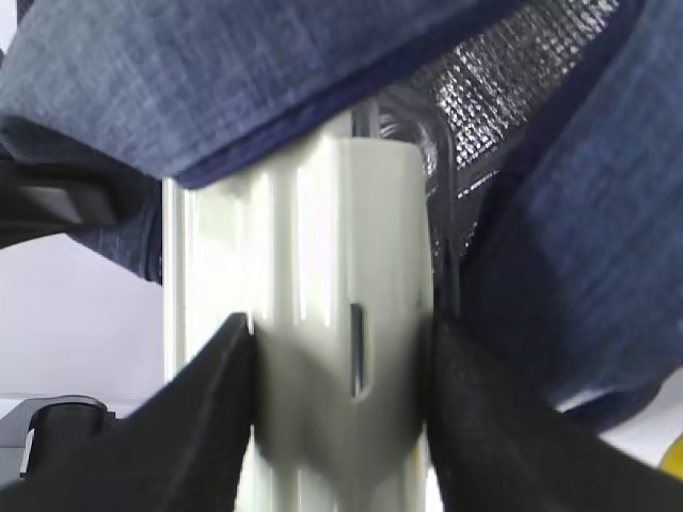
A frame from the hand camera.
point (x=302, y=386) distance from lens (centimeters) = 9.8
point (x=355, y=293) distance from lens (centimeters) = 9.4
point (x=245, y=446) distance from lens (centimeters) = 10.3
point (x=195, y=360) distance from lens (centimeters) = 9.4
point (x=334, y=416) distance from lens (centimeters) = 9.5
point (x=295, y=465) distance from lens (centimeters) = 10.0
